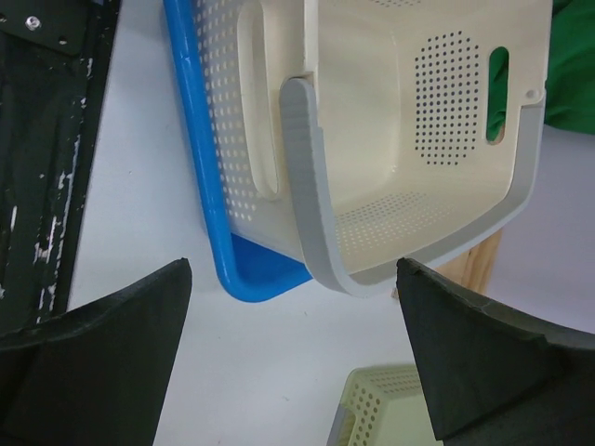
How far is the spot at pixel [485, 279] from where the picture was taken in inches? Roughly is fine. 30 inches
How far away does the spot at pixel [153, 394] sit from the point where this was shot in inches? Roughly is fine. 4 inches
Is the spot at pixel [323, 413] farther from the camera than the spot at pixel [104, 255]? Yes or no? yes
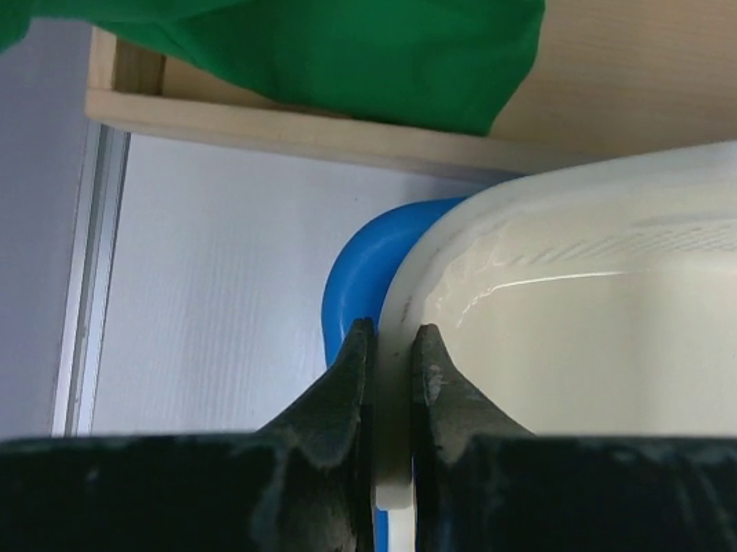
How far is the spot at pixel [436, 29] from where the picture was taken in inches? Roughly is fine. 12 inches
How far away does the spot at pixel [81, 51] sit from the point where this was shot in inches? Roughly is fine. 15 inches
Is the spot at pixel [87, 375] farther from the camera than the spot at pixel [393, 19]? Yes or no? yes
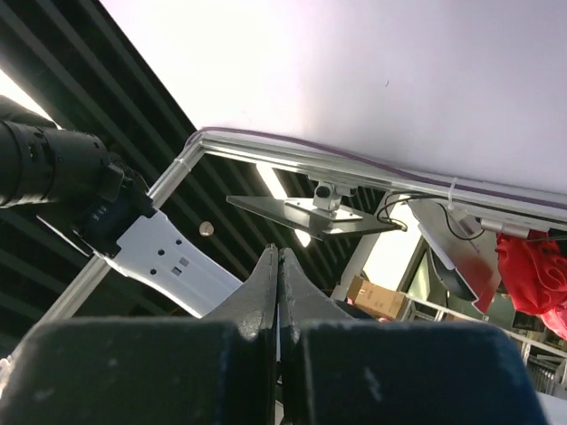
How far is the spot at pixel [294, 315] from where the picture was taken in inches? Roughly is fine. 3 inches
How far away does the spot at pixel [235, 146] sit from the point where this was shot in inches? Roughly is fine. 28 inches
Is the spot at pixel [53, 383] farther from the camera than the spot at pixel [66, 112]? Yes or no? no
